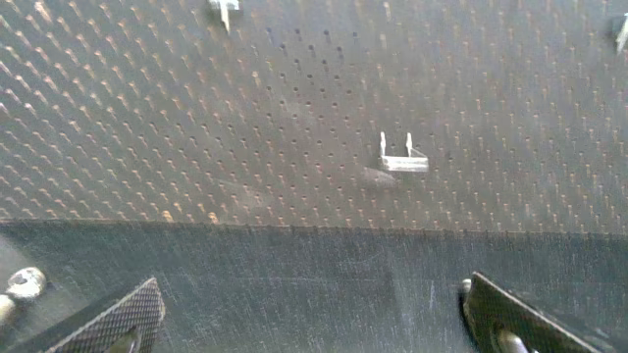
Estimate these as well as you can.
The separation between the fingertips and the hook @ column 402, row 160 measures 261 mm.
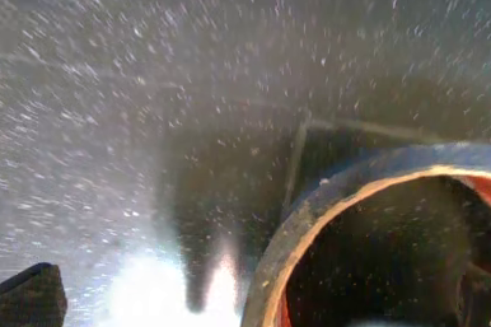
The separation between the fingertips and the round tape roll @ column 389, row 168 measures 40 mm.
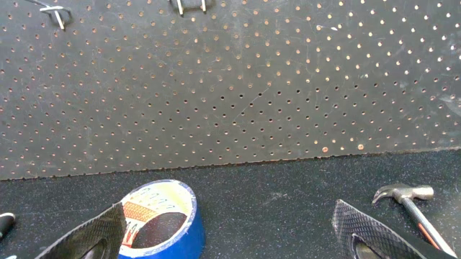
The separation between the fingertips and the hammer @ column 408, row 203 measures 248 mm.
